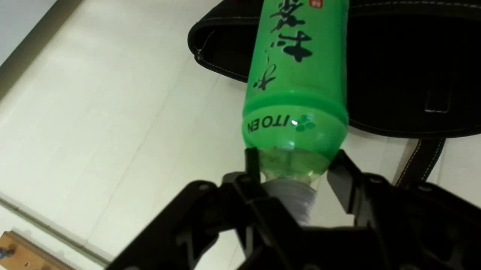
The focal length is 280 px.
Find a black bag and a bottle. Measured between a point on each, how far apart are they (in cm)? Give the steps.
Black bag: pixel (415, 38), depth: about 42.0 cm
Bottle: pixel (294, 113), depth: about 14.9 cm
Offset in the image plane: about 27.1 cm
Depth offset = 42.0 - 14.9 = 27.1 cm
Straight-line distance = sqrt(offset in the image plane^2 + depth offset^2) = sqrt(27.1^2 + 27.1^2) = 38.3 cm
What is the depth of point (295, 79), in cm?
15.7
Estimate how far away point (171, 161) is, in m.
0.505
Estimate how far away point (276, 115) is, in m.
0.152
